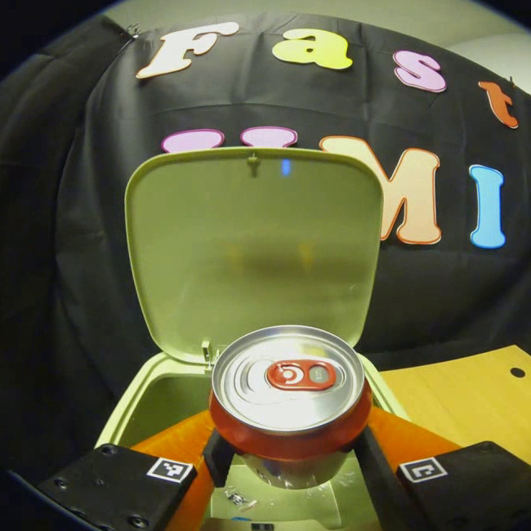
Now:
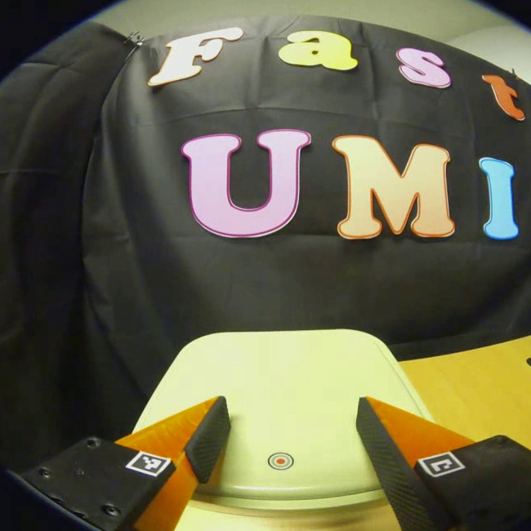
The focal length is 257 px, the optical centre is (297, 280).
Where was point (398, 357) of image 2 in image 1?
[378, 366]
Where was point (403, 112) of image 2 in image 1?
[394, 114]
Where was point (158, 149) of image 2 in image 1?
[139, 143]
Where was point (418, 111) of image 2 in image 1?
[410, 114]
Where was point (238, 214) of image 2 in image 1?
hidden
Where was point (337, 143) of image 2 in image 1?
[325, 143]
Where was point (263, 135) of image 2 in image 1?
[247, 131]
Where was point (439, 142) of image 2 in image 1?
[430, 147]
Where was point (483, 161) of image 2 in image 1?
[473, 168]
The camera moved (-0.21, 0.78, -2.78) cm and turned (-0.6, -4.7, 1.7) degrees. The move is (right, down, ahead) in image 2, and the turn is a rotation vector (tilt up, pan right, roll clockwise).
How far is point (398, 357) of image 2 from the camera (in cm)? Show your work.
Match in image 1: (378, 366)
Lens distortion: too large to triangulate
Depth by eye ≈ 75.9 cm
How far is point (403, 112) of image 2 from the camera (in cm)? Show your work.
Match in image 1: (394, 114)
Lens distortion: too large to triangulate
Depth by eye ≈ 49.4 cm
